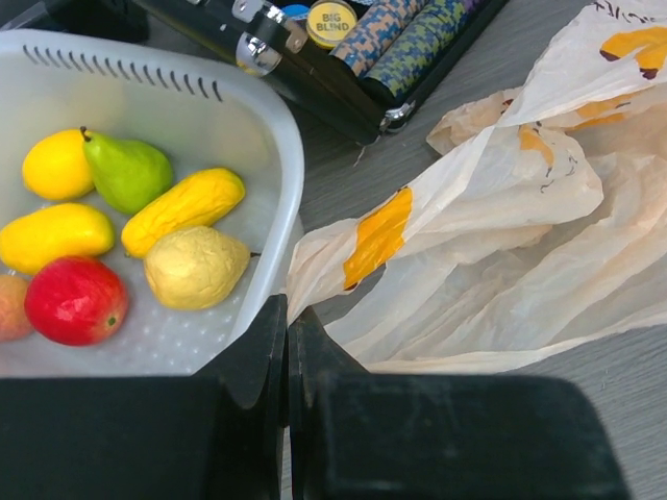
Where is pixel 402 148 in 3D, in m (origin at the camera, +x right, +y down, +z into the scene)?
(0.063, -0.094, 0.426)

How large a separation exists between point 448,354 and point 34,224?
380mm

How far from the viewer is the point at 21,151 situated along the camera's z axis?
0.414 meters

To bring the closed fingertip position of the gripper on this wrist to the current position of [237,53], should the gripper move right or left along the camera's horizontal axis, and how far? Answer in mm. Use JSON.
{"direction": "left", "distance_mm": 30}

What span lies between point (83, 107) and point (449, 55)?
0.338 metres

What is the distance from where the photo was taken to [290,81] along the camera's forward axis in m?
0.240

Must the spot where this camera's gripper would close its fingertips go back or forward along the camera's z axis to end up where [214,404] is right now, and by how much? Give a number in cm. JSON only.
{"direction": "back", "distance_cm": 11.2}

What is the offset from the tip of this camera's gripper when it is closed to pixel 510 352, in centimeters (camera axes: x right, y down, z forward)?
(9.9, 3.0, 7.1)

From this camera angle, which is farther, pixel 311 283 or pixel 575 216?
pixel 575 216

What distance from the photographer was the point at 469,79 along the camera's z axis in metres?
0.438

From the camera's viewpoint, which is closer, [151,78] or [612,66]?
[612,66]

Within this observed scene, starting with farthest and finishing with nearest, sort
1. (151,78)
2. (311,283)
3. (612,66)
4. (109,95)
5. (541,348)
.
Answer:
(109,95) > (151,78) > (541,348) > (612,66) > (311,283)

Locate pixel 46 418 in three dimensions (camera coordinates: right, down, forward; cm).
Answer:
(-2.1, 1.2, 3.1)

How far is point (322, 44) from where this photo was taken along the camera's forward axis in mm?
443

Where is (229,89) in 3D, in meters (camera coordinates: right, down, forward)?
(-0.069, -0.107, 0.293)

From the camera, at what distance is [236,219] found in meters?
0.421

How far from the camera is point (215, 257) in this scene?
349 mm

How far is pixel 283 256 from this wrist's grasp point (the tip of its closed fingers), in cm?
11.7

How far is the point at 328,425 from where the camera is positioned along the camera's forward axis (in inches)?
1.32

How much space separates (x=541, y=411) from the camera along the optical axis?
0.034m

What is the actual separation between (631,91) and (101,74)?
0.344 meters

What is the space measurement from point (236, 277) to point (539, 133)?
24.4 centimetres

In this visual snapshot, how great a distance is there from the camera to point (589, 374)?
0.351m

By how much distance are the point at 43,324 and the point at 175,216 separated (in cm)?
13.9

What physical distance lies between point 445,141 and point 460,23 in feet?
0.371

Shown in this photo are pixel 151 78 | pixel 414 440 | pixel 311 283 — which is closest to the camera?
pixel 414 440

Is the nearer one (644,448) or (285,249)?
(285,249)
